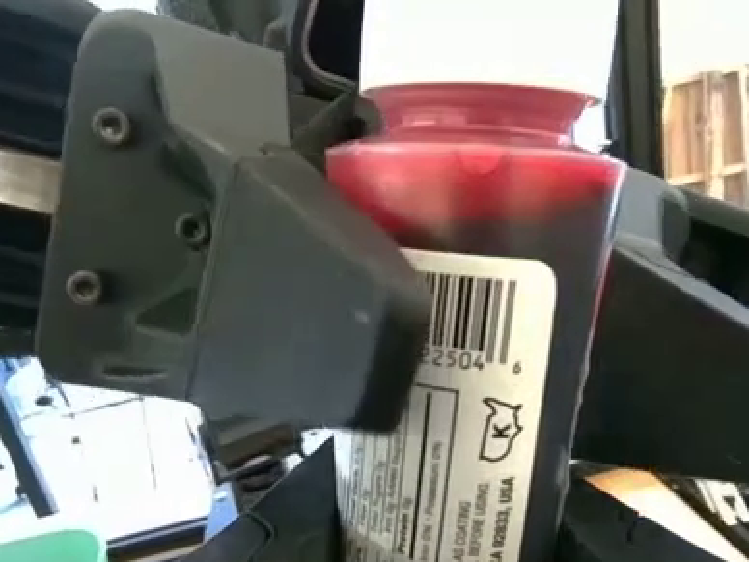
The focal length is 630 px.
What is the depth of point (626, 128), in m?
0.483
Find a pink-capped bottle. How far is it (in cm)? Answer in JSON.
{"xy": [473, 180], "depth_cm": 5.8}
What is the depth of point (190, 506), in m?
0.639
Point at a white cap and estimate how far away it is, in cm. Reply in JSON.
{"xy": [485, 41], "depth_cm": 5.8}
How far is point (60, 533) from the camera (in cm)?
45.0
